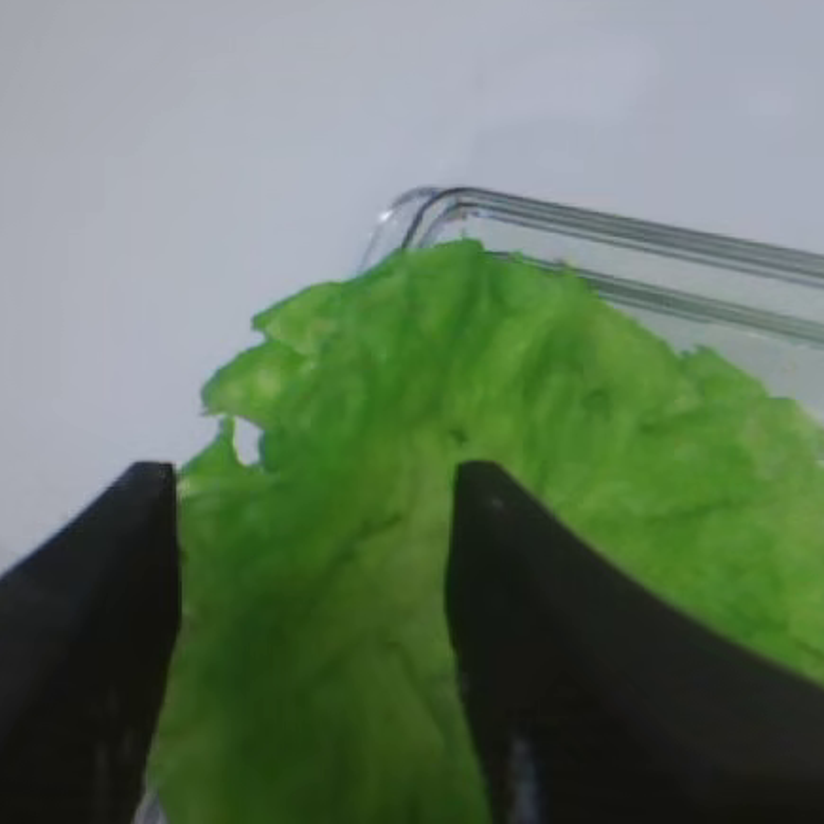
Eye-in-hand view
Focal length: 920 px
Compute the distance between the fingertips and the lettuce.
=> ~1.6 inches
